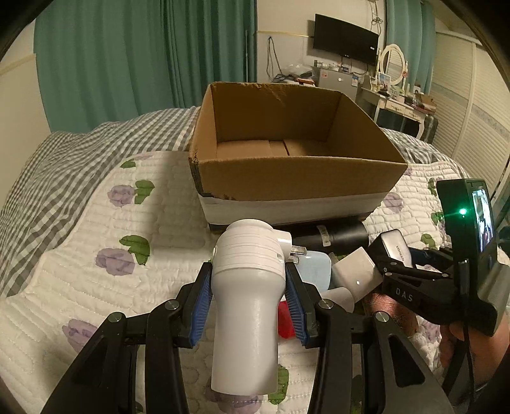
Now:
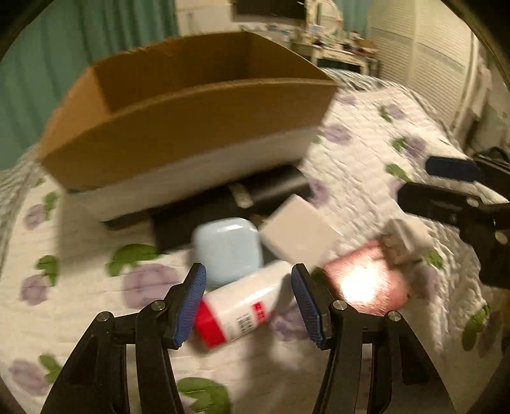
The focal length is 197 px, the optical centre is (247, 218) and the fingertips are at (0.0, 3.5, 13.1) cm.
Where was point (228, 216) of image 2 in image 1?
[317, 249]
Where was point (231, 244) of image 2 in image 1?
[315, 269]
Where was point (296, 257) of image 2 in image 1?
[354, 288]
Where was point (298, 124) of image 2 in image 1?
[372, 191]
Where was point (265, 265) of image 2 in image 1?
[331, 288]
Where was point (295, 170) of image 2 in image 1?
[361, 226]
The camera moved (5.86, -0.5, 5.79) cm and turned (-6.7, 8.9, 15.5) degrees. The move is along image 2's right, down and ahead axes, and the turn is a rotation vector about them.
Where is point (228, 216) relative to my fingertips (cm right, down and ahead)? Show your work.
Match in image 1: (317, 249)
Lens distortion: small
Corrected for the turn = (317, 249) rotated by (6.7, -8.9, -15.5) degrees = (286, 210)
Disparity in x = 286 - 228 = 58 px
Pixels from centre = 286 - 247 = 39 px
Depth = (focal length * move right - pixels from centre * move ahead) / disparity = (197 * 5.86 - 39 * 5.79) / 58 = (1154.42 - 225.81) / 58 = 928.61 / 58 = 16.0 cm
Right of the camera = (x - centre x) * depth / focal length = (228 - 247) * 16.0 / 197 = -1.5 cm
Down from the camera = (y - centre y) * depth / focal length = (216 - 218) * 16.0 / 197 = -0.2 cm
Offset = (right, down, depth) - fingertips = (-1.5, -0.2, 16.0) - (0.0, 3.5, 13.1) = (-1.5, -3.7, 2.9) cm
Would the fingertips close on that exact spot? no
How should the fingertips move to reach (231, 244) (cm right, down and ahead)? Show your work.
Match in image 1: (315, 269)
Lens distortion: too large to triangulate
Estimated depth: about 14.0 cm
Right of the camera = (x - centre x) * depth / focal length = (231 - 247) * 14.0 / 197 = -1.1 cm
Down from the camera = (y - centre y) * depth / focal length = (244 - 218) * 14.0 / 197 = 1.8 cm
Offset = (right, down, depth) - fingertips = (-1.1, 1.8, 14.0) - (0.0, 3.5, 13.1) = (-1.1, -1.7, 0.9) cm
Would the fingertips close on that exact spot? maybe
